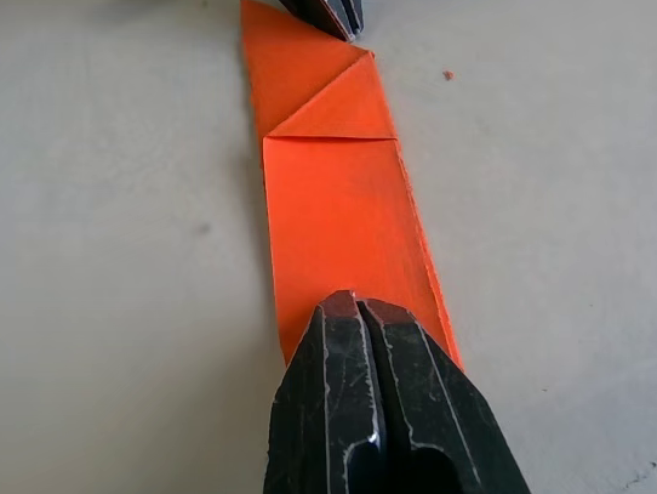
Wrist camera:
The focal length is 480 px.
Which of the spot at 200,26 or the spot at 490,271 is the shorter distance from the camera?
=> The spot at 490,271
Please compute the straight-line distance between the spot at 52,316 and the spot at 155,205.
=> 1.5 inches
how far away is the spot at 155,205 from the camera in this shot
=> 5.1 inches
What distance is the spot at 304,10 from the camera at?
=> 5.9 inches
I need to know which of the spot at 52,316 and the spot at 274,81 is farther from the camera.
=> The spot at 274,81
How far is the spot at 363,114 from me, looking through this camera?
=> 5.2 inches
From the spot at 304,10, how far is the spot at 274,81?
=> 1.1 inches
